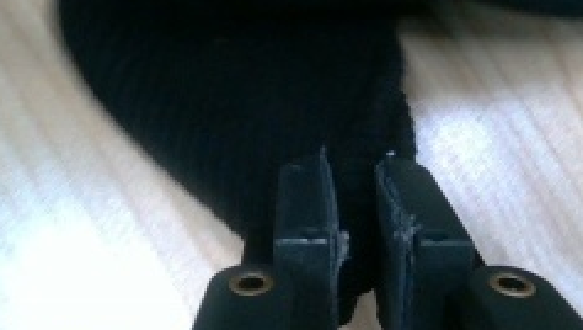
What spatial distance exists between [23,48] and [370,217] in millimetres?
103

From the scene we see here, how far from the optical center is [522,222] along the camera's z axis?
119 millimetres

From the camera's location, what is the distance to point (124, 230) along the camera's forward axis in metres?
0.123

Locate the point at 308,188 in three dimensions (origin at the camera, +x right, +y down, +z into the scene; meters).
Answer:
(0.003, 0.004, 0.088)

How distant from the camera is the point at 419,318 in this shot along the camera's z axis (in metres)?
0.075

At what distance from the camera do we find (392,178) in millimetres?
90

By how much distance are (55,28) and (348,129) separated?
0.082 meters

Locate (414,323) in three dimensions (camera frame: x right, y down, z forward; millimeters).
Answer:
(17, 23, 75)

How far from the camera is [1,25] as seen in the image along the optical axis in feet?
0.463

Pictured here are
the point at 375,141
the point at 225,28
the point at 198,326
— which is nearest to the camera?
the point at 198,326

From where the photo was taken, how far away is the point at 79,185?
0.417 feet

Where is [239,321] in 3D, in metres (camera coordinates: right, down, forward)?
(-0.006, 0.019, 0.063)

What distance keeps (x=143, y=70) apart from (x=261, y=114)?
0.097 ft

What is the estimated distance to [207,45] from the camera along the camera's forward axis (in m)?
0.120

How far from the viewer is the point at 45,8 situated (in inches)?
5.48

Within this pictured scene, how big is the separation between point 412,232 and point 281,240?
0.060 feet

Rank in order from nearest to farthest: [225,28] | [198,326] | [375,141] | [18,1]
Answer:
[198,326] → [375,141] → [225,28] → [18,1]

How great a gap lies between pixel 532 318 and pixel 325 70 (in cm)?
6.6

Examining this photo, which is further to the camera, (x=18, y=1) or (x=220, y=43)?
(x=18, y=1)

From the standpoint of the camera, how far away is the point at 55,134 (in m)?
0.131

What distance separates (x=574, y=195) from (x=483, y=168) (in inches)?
0.82

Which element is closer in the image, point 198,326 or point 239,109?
point 198,326

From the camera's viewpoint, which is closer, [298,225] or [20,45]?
[298,225]
